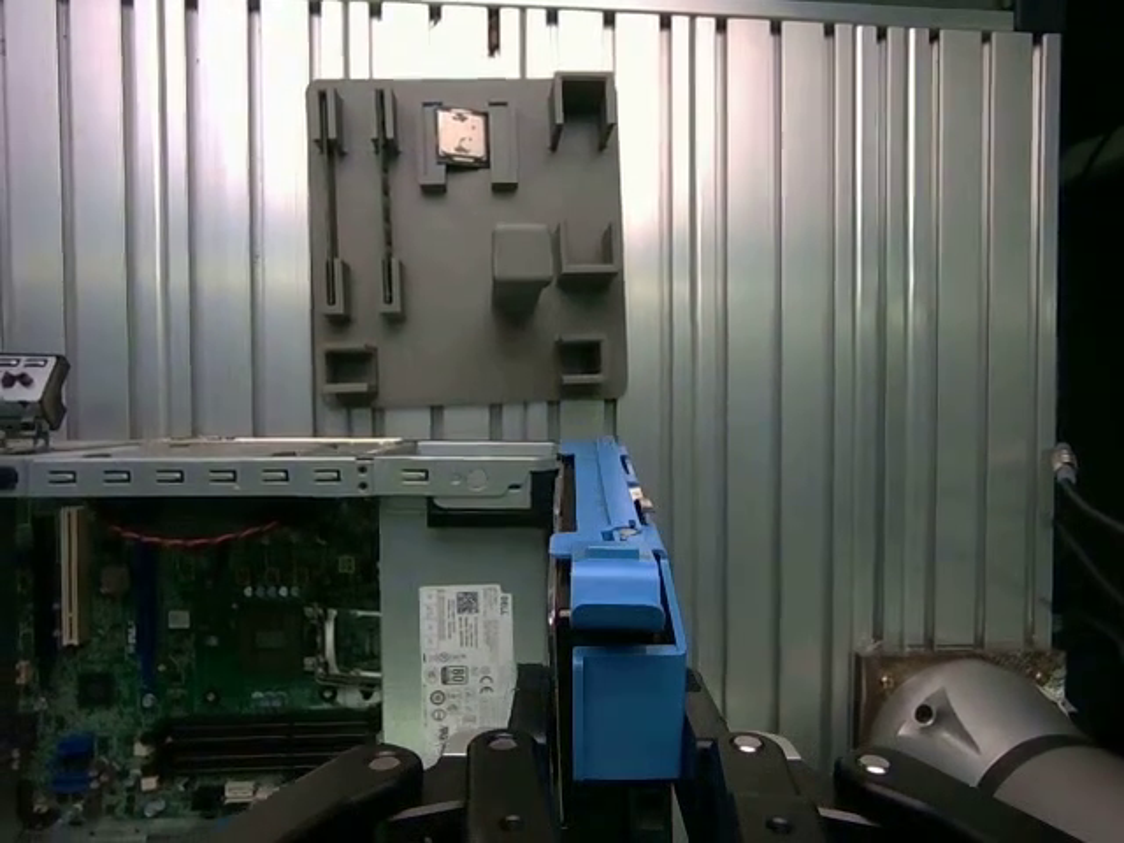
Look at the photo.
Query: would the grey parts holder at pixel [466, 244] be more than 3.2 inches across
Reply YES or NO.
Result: YES
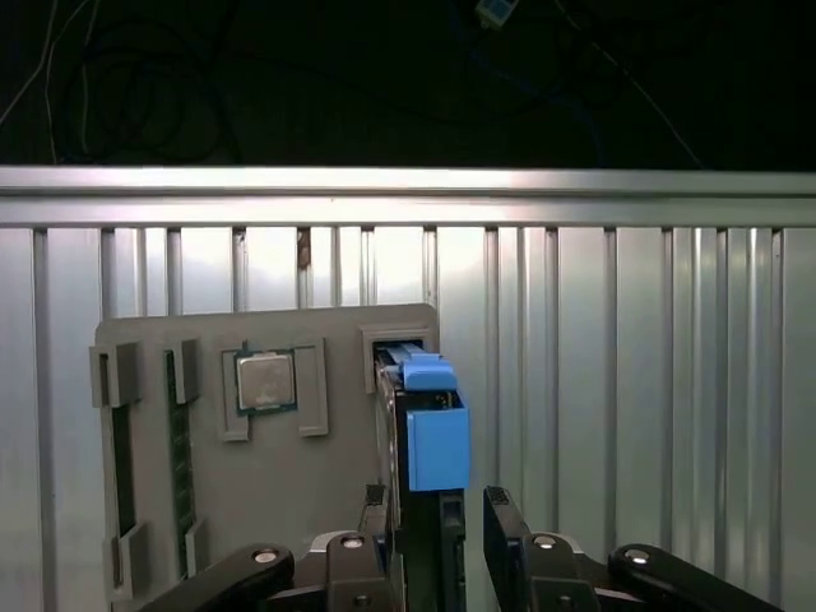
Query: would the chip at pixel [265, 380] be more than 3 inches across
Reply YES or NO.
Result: NO
